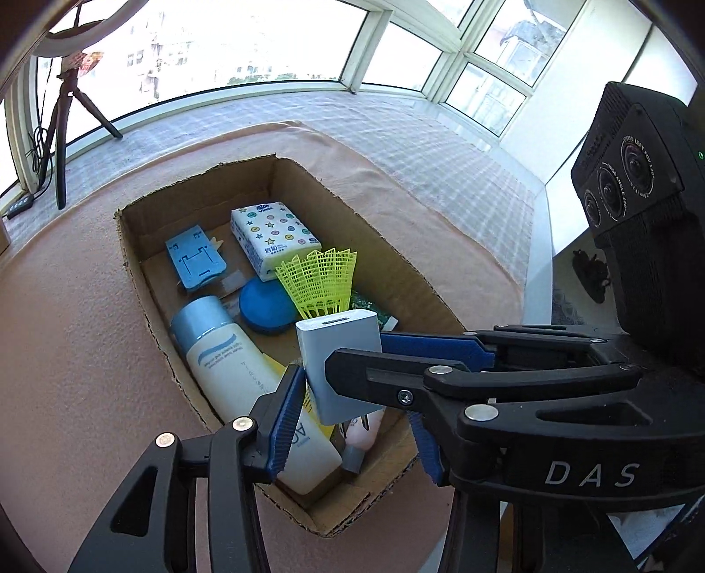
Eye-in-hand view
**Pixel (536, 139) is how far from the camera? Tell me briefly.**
I'd say 96.2 centimeters.

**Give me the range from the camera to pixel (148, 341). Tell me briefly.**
That's 16.5 centimeters.

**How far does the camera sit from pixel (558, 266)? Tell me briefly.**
About 54.8 centimeters.

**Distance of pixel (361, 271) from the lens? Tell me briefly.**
Roughly 23.4 centimeters.

